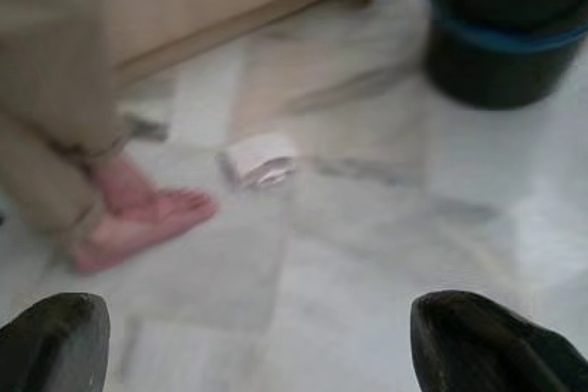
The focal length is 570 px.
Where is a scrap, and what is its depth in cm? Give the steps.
Position in the image: (260, 162)
Edge pixels: (225, 172), (296, 149)
Size in pixels = sqrt((296 - 225)^2 + (172 - 149)^2) = 75 px
True size ≈ 12.1 cm
Depth = focal length * true size / size in pixels = 570 * 12.1 / 75 = 92.0 cm
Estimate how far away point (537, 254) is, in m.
0.808
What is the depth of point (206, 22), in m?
0.970
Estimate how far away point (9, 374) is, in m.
0.069
